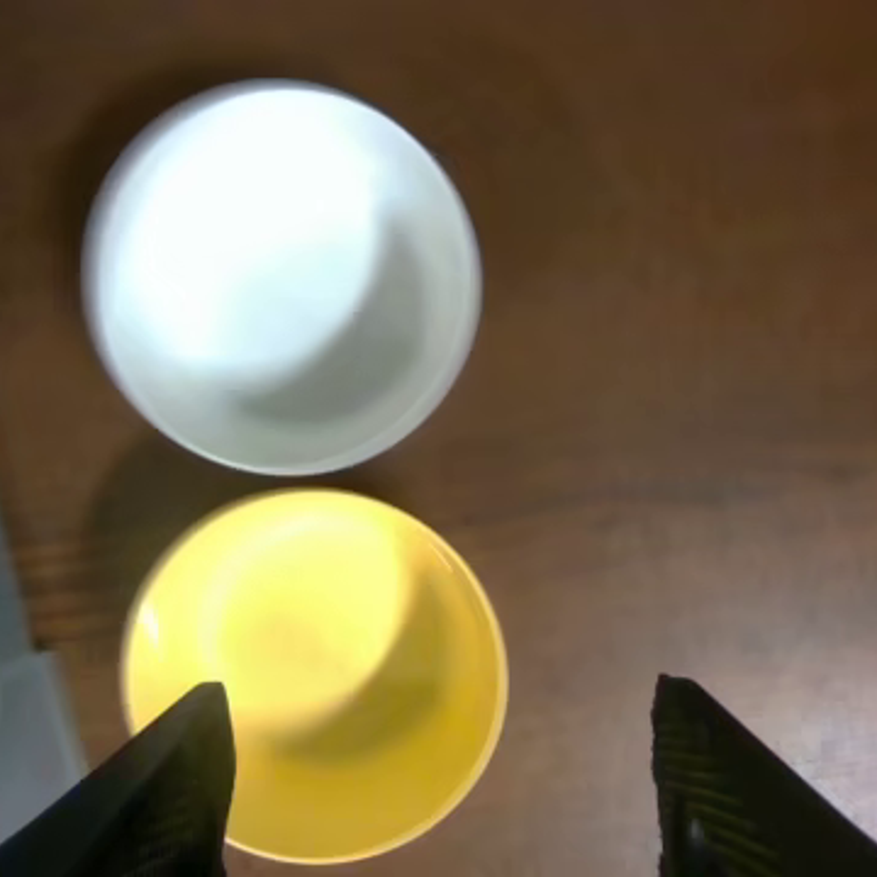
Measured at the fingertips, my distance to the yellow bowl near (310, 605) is 205 mm.
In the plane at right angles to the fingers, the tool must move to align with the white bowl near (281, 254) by 54 mm to the left and 12 mm up.
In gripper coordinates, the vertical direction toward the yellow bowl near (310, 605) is down.
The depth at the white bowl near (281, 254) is 288 mm.
